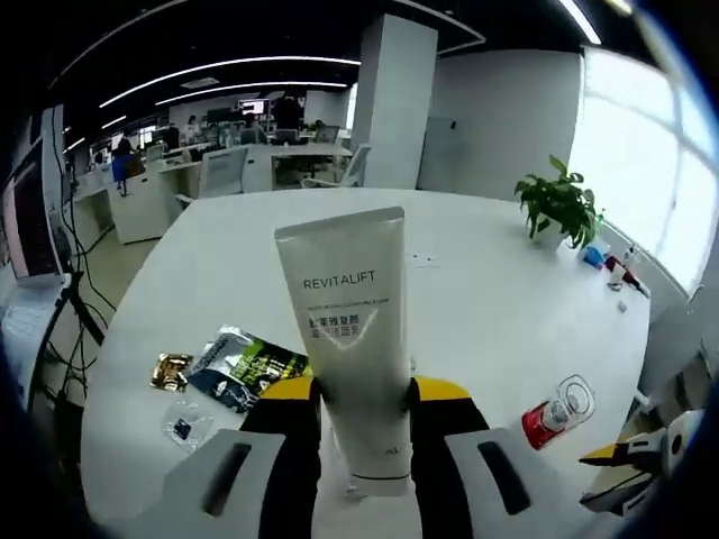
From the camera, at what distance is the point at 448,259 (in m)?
0.56

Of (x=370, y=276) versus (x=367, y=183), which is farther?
(x=367, y=183)

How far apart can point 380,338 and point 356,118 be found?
3.27m

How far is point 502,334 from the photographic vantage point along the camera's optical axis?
368mm

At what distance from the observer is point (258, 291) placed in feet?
1.32

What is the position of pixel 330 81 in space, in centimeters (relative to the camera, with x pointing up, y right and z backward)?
(444.6, -78.2, -429.4)

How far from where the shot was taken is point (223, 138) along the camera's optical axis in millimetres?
4018

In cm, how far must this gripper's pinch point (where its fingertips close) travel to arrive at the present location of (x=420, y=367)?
21.9

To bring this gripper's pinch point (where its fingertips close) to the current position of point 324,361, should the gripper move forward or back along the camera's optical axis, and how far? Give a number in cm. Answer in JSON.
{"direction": "back", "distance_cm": 2.7}

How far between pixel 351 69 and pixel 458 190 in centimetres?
418.0

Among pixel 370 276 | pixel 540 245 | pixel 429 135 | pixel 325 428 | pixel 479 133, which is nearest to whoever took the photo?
pixel 370 276

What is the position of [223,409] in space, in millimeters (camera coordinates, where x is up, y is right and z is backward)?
(-171, -172, -215)

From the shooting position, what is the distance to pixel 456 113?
2.62 meters

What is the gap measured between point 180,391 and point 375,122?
2863 millimetres

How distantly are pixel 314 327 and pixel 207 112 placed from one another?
6.02 m

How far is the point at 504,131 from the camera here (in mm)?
2055

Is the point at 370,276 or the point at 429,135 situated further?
the point at 429,135

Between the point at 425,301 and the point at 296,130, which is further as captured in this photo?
the point at 296,130

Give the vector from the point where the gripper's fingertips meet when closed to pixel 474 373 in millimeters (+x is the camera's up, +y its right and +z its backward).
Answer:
(-103, 166, -176)

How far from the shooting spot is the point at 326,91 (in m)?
4.38

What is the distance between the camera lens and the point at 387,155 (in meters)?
2.64

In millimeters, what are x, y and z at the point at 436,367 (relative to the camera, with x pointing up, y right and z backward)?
(-140, 103, -308)

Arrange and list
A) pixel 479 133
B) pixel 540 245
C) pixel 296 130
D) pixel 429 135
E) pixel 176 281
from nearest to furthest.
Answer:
1. pixel 176 281
2. pixel 540 245
3. pixel 479 133
4. pixel 296 130
5. pixel 429 135

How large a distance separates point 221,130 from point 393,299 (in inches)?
229.46

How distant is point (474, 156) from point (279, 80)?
465.0cm

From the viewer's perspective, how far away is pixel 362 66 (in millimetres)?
2308

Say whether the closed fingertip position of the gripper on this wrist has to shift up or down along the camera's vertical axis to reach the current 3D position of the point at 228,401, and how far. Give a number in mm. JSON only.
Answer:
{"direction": "down", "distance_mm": 111}
